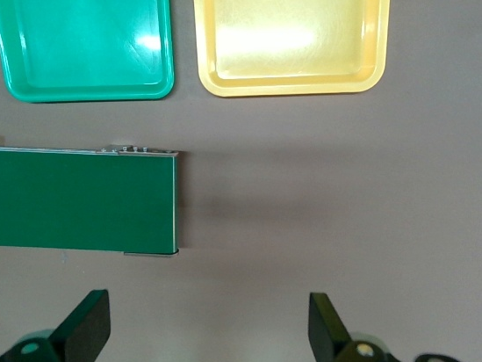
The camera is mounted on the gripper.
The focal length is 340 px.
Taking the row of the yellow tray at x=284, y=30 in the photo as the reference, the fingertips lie below it.
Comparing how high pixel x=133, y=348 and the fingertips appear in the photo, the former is lower.
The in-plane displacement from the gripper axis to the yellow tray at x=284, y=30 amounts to 8.6 centimetres to the right and 23.4 centimetres up.
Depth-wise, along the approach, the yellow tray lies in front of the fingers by 35.8 centimetres.
